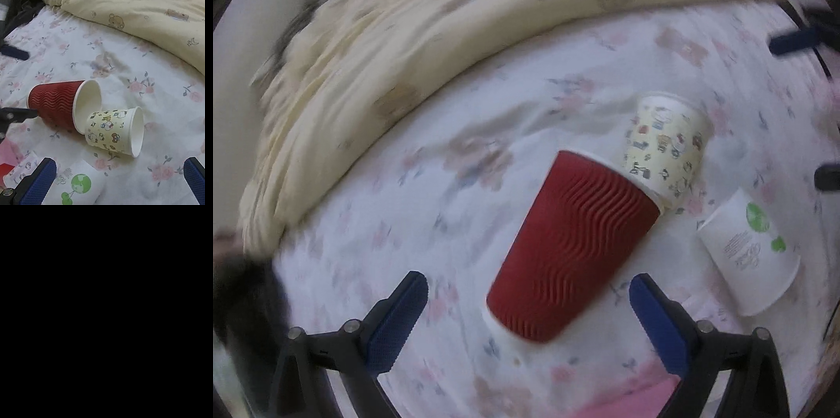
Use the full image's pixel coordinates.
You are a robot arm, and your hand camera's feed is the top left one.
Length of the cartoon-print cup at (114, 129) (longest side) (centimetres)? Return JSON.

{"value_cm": 8.7}

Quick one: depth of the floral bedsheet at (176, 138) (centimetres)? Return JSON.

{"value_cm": 22.1}

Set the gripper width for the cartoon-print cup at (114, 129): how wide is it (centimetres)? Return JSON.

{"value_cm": 5.7}

